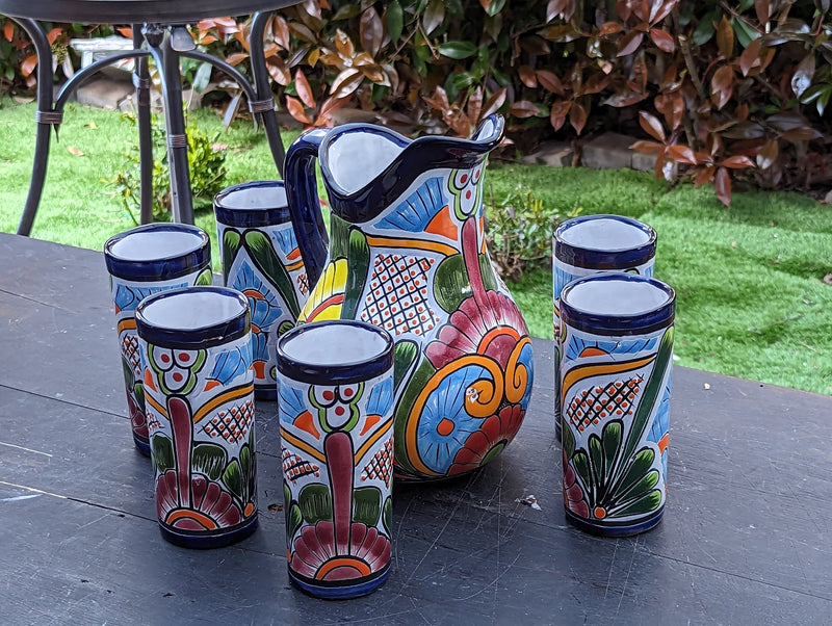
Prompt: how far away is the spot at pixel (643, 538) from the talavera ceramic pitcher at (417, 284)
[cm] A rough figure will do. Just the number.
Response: 23

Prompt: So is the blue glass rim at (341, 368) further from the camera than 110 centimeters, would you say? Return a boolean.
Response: false

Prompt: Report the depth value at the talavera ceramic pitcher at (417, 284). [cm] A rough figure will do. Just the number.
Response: 102

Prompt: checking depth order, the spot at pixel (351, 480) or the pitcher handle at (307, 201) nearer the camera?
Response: spot at pixel (351, 480)

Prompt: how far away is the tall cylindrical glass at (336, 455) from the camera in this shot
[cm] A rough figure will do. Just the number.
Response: 94

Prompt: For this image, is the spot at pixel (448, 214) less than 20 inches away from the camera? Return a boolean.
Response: false

